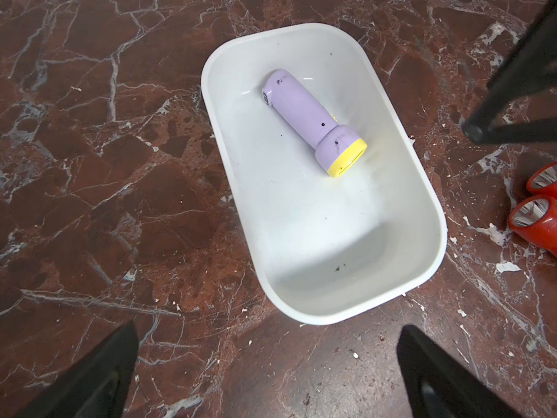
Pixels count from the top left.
Measured left/right from the fingertips, the tub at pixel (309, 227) sits 1.7 inches right.
Along where the gripper points, the separation between its tips and the tub is 6.6 inches.
